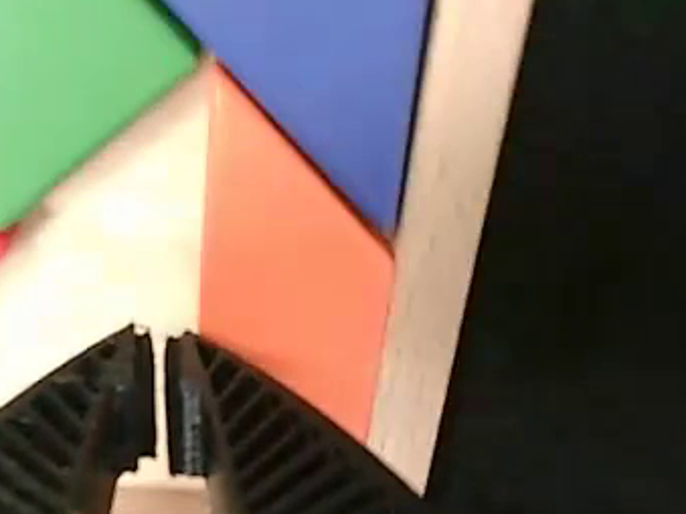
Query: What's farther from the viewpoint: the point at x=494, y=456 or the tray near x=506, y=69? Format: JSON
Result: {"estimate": "point at x=494, y=456"}
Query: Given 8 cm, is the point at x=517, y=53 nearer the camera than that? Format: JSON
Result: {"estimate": false}
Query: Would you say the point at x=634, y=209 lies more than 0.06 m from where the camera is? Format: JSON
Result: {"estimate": true}
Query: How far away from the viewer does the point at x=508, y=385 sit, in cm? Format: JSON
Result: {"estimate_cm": 14.4}
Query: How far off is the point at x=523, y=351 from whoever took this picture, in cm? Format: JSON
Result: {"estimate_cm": 14.1}
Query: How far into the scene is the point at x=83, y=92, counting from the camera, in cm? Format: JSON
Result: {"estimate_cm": 11.0}
